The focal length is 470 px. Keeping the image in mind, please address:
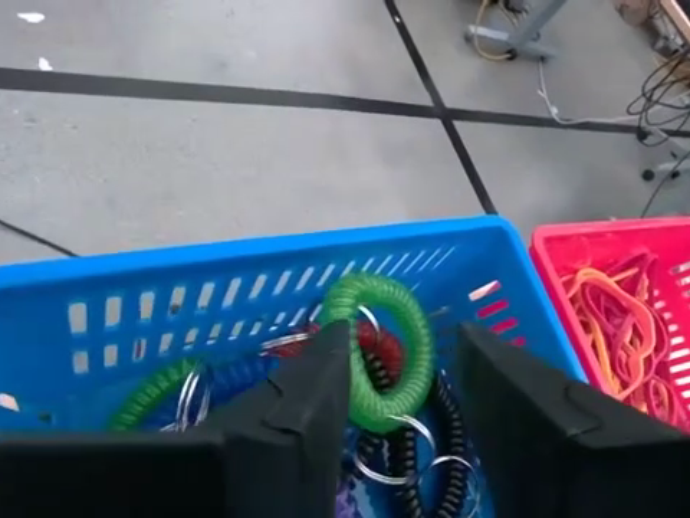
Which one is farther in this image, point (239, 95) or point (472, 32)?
point (472, 32)

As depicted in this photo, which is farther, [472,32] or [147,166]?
[472,32]

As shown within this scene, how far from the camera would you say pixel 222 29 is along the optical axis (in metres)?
1.66

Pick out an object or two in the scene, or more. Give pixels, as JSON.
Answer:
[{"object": "green coil", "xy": [381, 353]}, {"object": "blue basket", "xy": [115, 311]}]

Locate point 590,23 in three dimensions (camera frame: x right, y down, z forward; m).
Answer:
(1.860, -1.784, 3.446)

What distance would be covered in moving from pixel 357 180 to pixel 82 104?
842 mm

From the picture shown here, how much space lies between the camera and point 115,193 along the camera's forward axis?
1222 mm

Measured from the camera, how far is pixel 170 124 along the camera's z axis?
139.2 cm

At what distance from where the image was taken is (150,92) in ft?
4.62

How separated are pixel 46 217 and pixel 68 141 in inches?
9.19

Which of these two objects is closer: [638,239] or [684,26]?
[638,239]

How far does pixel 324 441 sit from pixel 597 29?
168.79 inches

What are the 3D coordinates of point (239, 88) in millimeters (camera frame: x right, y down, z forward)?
(-352, -570, 1574)

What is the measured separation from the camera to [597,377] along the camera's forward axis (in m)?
0.15

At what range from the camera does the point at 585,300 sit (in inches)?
8.48

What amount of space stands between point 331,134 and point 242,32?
1.641 feet

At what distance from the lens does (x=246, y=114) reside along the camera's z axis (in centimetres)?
154.0

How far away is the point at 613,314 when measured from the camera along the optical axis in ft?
0.75
